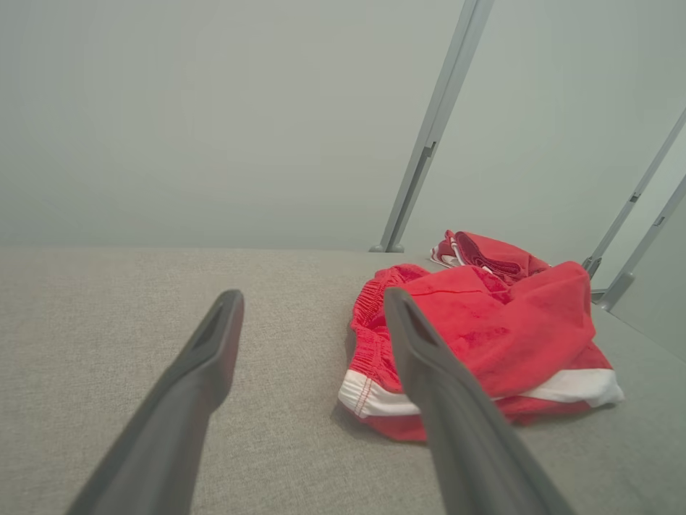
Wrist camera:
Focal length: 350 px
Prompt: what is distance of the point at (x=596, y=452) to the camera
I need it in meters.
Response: It's about 0.274 m away.

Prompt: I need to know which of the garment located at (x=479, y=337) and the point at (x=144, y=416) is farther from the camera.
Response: I think the garment located at (x=479, y=337).

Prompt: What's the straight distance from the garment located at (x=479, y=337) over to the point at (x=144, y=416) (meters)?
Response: 0.241 m or so.

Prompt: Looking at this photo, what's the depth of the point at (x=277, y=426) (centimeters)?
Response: That's 20.9 cm.

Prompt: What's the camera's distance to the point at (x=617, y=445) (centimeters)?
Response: The depth is 28.9 cm.

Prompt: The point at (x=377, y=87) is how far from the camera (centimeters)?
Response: Close to 70.6 cm.

